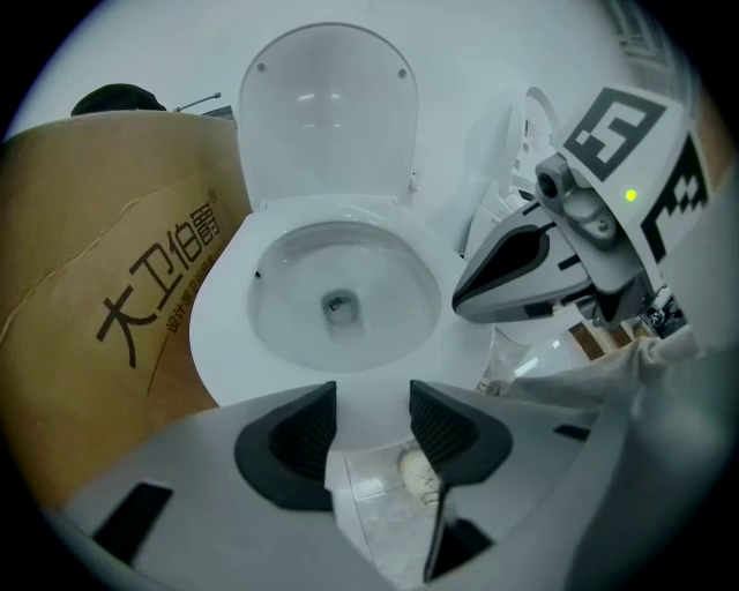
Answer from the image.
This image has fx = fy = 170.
3D distance between the point at (435, 435) and the bowl at (335, 301): 45.5cm
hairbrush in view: no
